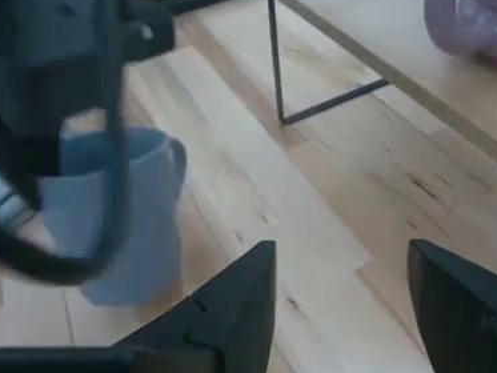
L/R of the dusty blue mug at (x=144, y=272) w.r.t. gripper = left
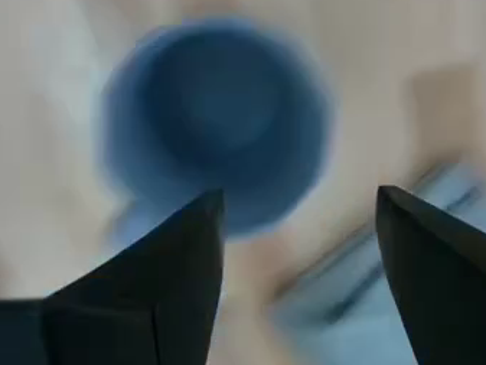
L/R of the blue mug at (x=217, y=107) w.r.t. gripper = left
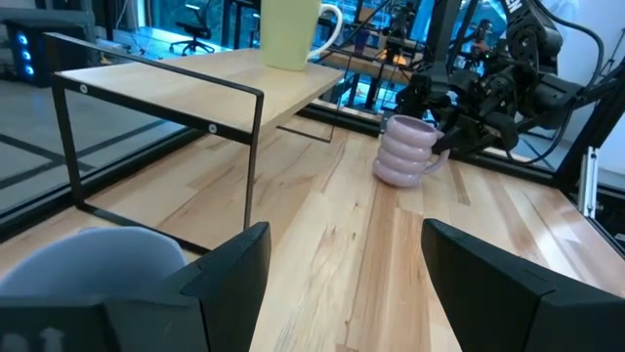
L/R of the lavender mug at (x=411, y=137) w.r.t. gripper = right
